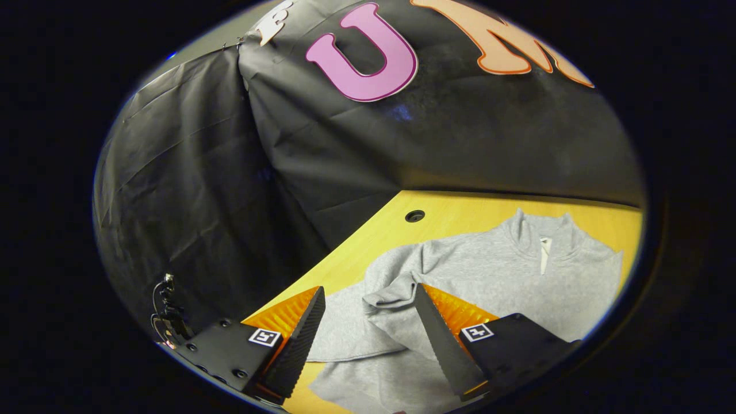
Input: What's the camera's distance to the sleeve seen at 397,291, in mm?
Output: 241
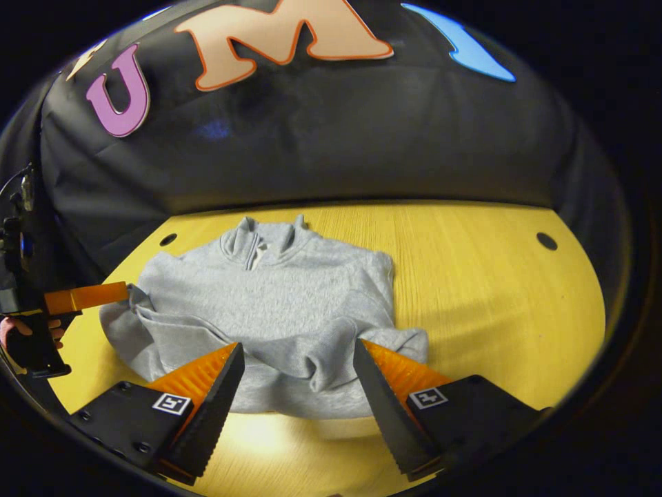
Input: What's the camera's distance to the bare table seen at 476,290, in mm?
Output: 225
